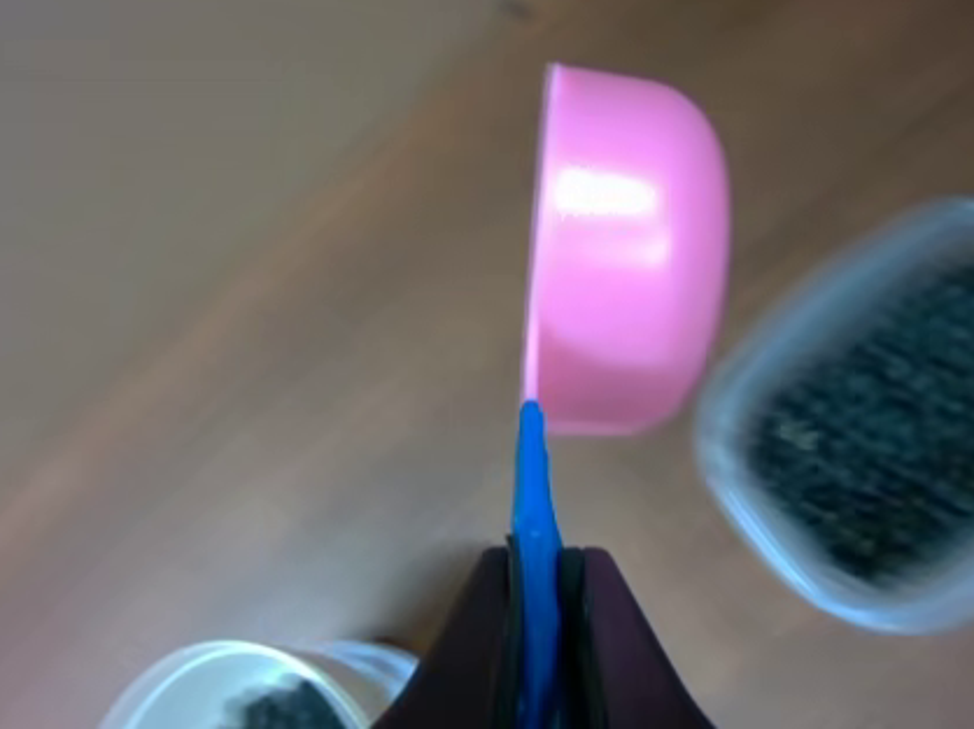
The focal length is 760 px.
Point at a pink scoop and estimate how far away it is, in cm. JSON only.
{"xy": [632, 173], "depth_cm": 12.7}
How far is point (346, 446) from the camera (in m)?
0.45
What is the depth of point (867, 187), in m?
0.38
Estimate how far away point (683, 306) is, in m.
0.13
